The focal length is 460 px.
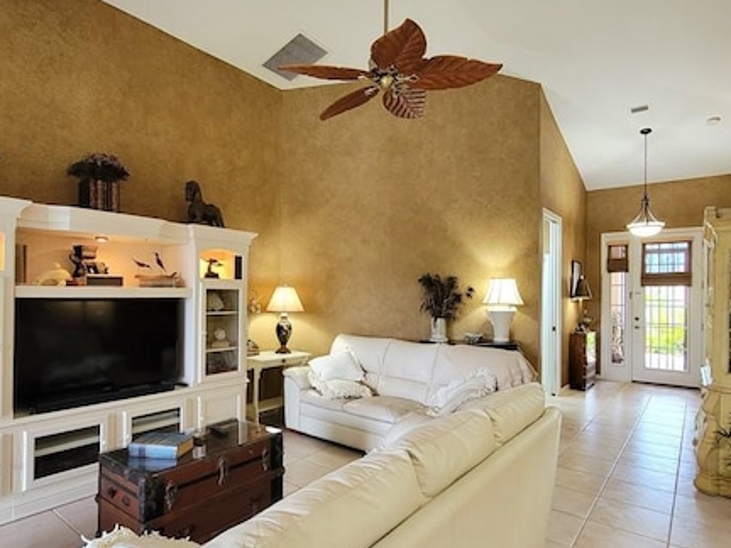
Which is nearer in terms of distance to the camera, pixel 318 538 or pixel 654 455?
pixel 318 538

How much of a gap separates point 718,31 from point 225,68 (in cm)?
455

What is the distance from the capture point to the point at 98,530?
2441 mm

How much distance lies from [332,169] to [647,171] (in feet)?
15.4

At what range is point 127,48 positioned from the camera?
13.7 feet

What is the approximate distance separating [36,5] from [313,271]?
3600 millimetres

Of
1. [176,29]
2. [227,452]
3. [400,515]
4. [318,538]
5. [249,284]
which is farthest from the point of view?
[249,284]

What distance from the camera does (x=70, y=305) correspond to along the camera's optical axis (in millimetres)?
3295

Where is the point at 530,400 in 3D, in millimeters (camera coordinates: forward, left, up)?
(2153, -760, -590)

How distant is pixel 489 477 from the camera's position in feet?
5.25

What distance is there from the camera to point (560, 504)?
3.11 meters

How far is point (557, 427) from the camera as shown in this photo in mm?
2281

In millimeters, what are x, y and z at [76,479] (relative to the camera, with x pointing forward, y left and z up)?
(3135, 2049, -1461)

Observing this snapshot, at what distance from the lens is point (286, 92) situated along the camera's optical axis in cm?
591

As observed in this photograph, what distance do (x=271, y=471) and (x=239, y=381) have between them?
171 centimetres

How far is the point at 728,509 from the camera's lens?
3.08 m

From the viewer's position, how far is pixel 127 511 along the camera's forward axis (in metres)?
2.21

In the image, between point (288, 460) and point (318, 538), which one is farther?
point (288, 460)

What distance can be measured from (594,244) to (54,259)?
743cm

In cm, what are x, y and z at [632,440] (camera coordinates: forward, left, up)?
(445, -253, -160)

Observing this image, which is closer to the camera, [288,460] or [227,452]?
[227,452]

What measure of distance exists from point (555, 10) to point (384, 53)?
7.61 feet

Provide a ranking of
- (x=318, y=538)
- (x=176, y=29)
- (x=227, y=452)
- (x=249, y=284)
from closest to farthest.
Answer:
(x=318, y=538), (x=227, y=452), (x=176, y=29), (x=249, y=284)
